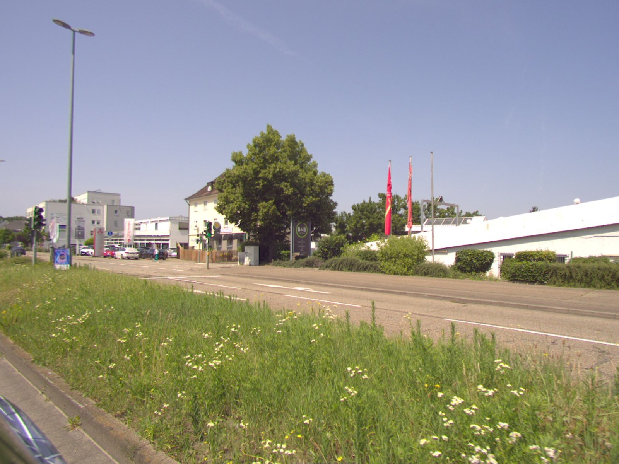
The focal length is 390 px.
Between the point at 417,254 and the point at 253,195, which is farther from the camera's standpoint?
the point at 253,195

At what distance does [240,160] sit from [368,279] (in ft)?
53.9

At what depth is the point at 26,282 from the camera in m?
10.9

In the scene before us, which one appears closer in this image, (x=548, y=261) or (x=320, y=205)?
(x=548, y=261)

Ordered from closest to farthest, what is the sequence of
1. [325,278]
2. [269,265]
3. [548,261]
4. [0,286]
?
[0,286] < [548,261] < [325,278] < [269,265]

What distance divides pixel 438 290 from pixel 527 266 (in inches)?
180

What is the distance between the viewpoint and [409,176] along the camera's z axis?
70.2 ft

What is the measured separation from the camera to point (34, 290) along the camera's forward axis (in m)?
9.32

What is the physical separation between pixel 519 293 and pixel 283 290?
836 centimetres

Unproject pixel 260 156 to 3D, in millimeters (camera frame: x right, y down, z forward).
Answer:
(-3572, -5418, 28511)

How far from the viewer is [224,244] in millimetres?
56034

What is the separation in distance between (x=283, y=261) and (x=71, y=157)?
1547cm

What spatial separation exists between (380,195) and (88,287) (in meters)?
46.8

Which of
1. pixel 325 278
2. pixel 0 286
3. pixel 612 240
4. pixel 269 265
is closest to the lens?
pixel 0 286

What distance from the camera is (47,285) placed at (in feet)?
34.1

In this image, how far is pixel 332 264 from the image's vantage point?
2380cm

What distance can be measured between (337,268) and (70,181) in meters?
14.2

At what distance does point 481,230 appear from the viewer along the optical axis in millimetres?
25853

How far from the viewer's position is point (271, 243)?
31.1 m

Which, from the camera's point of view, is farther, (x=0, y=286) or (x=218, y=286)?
(x=218, y=286)

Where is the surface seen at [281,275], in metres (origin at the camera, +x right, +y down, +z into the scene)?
(-1.50, 2.29, 21.09)

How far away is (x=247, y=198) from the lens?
1136 inches

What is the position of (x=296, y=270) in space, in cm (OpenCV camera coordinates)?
(-79, 237, 2455)
